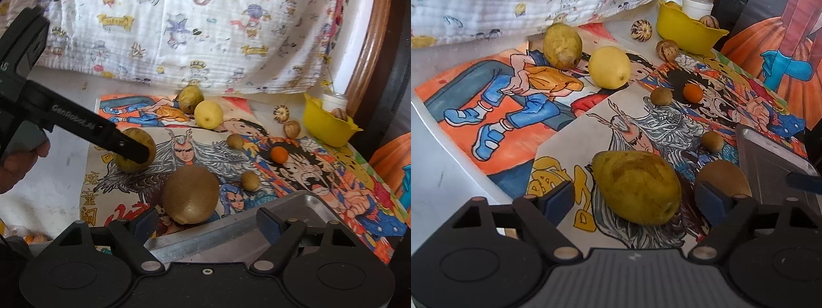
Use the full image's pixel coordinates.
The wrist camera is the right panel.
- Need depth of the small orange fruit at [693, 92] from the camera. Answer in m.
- Depth: 0.366 m.
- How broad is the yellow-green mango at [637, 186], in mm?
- Roughly 58 mm.
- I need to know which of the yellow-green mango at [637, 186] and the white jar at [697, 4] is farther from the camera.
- The white jar sits farther back.
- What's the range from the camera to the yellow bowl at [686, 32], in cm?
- About 54.1 cm from the camera.
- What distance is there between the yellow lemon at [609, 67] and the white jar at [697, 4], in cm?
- About 38.6 cm, straight-line.
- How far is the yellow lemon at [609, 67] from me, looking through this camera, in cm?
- Approximately 27.7 cm.
